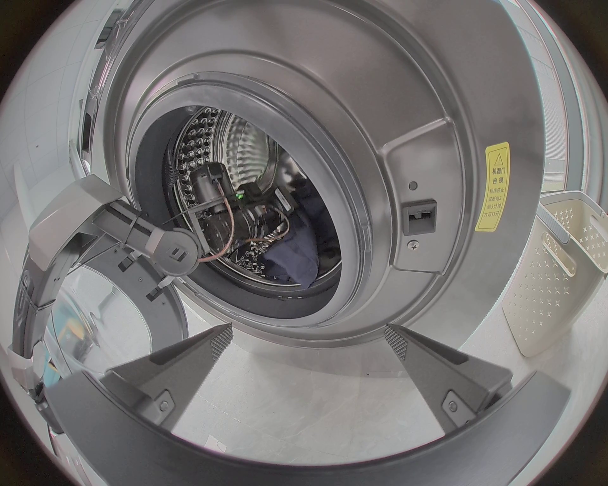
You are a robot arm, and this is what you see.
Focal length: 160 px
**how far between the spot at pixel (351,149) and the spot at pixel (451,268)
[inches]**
4.3 inches

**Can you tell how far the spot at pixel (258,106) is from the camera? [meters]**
0.071 meters

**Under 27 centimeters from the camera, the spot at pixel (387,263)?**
yes

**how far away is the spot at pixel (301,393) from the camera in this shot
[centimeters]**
37.8 centimeters

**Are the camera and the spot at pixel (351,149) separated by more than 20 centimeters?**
no

